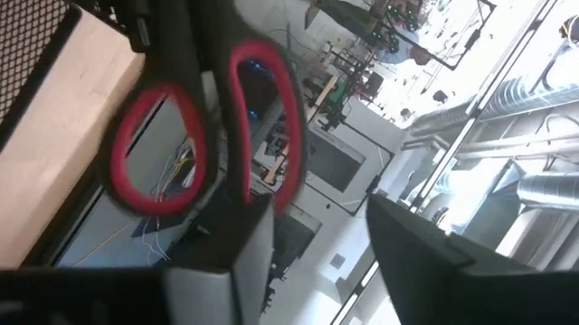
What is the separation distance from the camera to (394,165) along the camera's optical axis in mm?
3716

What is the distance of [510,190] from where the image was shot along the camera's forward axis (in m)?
2.770

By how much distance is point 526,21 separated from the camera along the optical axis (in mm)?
3002

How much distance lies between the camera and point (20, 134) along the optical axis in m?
0.191

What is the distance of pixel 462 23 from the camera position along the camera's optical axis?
10.486 ft

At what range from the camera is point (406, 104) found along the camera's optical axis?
3596 millimetres

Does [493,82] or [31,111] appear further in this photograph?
[493,82]

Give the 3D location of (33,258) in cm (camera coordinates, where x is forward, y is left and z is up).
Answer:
(27.2, 23.9, -9.0)

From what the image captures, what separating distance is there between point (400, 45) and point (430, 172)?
5.139 ft

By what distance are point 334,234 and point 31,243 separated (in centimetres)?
347.5

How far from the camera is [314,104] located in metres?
3.029

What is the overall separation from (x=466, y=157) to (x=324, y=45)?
2.122m

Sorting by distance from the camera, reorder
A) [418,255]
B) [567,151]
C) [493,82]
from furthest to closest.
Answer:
[493,82] > [567,151] > [418,255]

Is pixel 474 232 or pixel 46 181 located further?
pixel 474 232

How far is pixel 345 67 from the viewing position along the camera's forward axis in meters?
3.371

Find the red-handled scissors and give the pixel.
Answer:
[204, 135]

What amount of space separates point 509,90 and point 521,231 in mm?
1480

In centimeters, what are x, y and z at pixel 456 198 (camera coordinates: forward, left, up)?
(326.4, -188.4, -39.3)
